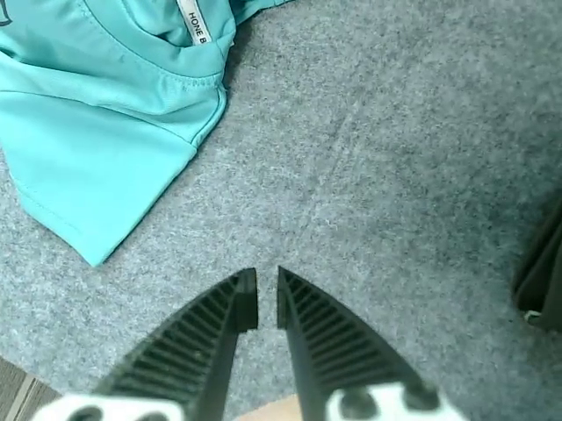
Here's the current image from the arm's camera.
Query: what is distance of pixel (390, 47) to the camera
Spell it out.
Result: twenty-three centimetres
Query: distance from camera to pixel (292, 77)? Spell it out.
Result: twenty-four centimetres
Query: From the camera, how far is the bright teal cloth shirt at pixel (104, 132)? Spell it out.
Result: twenty-five centimetres
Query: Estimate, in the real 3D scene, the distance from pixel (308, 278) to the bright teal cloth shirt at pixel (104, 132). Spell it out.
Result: sixteen centimetres
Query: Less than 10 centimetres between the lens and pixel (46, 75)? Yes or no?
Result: no
